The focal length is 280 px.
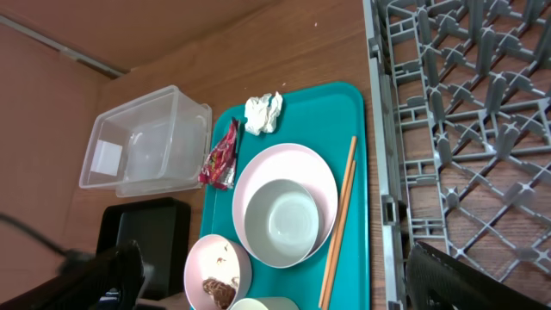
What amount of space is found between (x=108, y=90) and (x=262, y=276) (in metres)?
0.874

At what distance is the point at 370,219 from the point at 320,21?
0.364 metres

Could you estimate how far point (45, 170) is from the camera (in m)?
0.854

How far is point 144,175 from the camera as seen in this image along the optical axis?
685 mm

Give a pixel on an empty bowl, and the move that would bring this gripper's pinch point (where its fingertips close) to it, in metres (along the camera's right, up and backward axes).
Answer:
(280,220), offset (0.012, -0.068, -0.343)

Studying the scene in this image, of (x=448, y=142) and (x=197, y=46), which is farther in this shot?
(x=197, y=46)

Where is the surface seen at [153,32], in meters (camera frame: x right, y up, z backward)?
(-0.318, 0.325, -0.741)

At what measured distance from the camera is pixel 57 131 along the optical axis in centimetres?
89.2

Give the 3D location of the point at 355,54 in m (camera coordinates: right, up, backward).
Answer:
(0.136, 0.162, -0.455)

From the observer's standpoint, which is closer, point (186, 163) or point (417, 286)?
point (417, 286)

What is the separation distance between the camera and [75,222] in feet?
2.710

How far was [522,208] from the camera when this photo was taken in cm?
28.1

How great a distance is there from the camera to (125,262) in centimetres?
8.6

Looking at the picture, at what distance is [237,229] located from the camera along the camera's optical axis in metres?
0.456

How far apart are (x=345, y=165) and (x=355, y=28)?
239 millimetres

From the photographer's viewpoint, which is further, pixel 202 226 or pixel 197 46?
pixel 197 46

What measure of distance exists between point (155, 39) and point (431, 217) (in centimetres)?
78.2

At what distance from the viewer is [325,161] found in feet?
1.406
